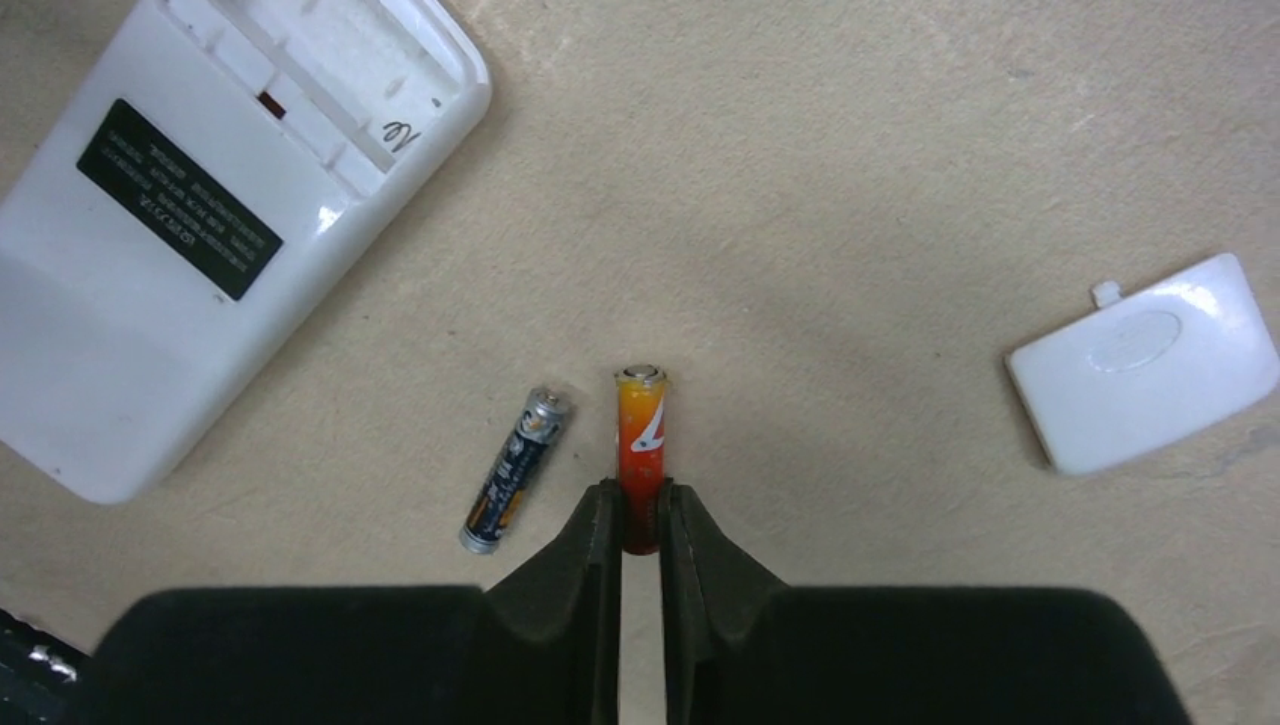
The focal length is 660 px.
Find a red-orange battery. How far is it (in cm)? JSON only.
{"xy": [642, 378], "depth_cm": 13.7}
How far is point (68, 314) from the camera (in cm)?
13.0
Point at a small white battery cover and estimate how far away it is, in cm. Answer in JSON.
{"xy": [1153, 369], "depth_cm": 13.9}
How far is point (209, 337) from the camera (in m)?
0.130
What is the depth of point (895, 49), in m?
0.126
